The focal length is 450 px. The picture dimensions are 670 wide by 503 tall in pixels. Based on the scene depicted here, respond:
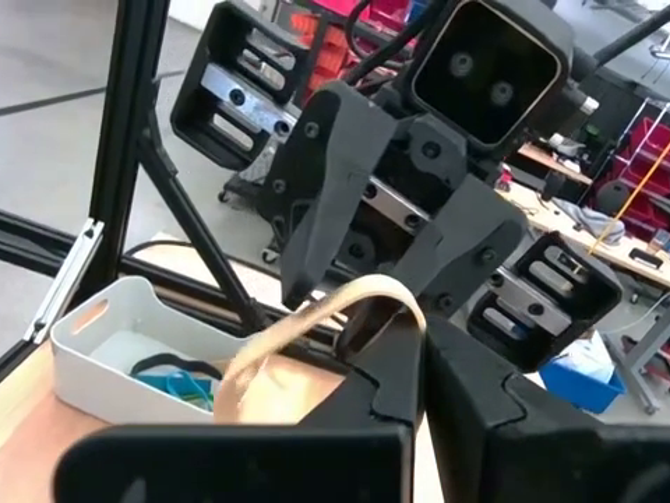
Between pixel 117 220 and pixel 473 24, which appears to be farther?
pixel 117 220

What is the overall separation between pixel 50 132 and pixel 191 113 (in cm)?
304.6

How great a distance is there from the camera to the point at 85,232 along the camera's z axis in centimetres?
56.5

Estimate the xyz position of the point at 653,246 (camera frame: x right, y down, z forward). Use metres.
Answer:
(1.862, -0.030, 2.476)

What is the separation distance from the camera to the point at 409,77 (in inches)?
6.88

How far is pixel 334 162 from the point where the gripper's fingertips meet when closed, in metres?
0.062

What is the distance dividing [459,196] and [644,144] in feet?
16.655

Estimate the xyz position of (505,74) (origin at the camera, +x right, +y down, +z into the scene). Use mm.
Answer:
(63, -65, 162)

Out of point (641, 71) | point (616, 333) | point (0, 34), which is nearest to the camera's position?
point (616, 333)

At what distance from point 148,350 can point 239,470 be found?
0.581 meters

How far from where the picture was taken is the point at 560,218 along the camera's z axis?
7.714 feet

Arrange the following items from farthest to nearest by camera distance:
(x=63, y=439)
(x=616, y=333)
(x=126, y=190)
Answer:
(x=616, y=333) → (x=126, y=190) → (x=63, y=439)

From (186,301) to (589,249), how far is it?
2.020 m

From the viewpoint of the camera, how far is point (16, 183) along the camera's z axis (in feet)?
7.178

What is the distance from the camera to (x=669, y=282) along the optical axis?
2.144 meters

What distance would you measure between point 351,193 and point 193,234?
458 millimetres

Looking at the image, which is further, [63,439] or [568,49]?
[63,439]

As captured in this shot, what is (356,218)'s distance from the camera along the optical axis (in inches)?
7.35

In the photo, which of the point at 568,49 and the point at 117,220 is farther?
the point at 117,220

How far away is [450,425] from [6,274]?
2.007 metres

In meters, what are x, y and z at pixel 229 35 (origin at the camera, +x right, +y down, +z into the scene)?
(-0.039, -0.081, 0.174)

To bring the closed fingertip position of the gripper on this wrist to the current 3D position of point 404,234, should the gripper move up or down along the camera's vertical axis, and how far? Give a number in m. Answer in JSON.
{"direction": "up", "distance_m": 0.026}

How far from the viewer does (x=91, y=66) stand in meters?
3.858

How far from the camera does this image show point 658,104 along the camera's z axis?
420.5cm

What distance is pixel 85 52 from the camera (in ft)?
13.530

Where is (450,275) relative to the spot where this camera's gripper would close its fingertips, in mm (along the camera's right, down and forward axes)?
(23, -10, 55)

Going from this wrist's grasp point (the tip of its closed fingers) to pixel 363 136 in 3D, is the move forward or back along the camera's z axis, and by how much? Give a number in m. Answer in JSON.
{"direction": "forward", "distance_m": 0.044}
